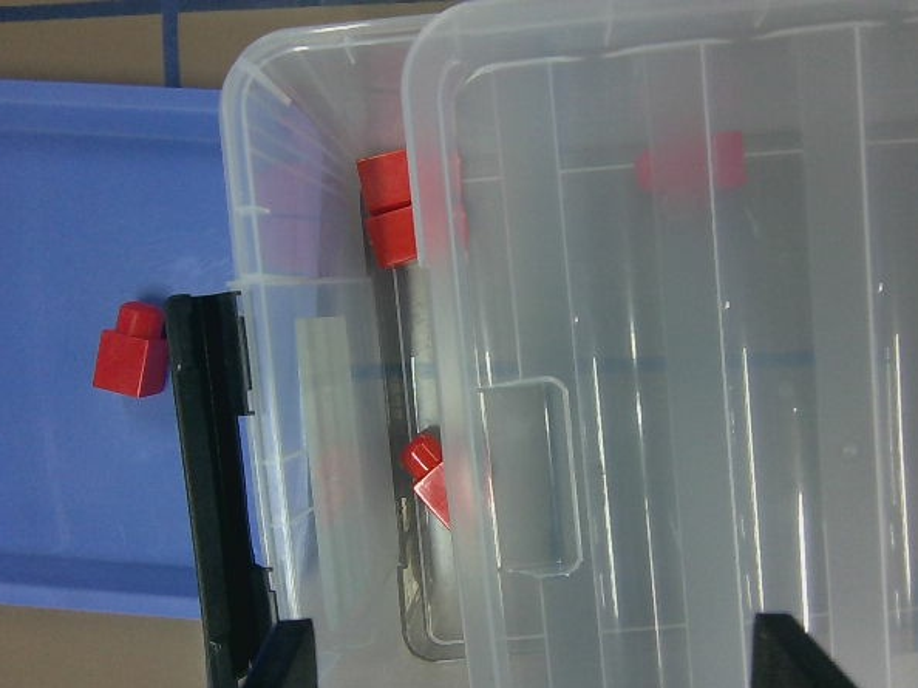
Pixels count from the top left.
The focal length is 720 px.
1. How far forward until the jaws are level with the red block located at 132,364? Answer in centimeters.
Roughly 28.5 centimeters.
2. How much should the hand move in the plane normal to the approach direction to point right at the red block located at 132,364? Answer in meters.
Go 0.225 meters to the left and 0.031 meters up.
